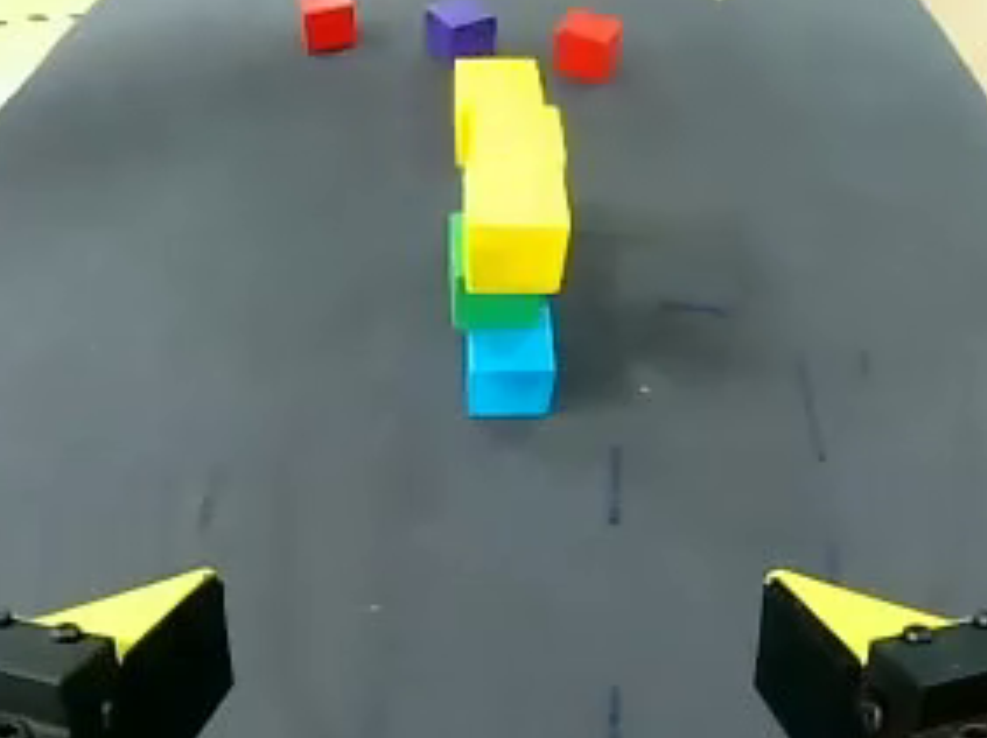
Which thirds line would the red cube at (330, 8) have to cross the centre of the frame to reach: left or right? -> right
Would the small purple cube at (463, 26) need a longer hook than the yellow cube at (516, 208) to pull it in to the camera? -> yes
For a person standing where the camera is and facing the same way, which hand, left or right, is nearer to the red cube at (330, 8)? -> left
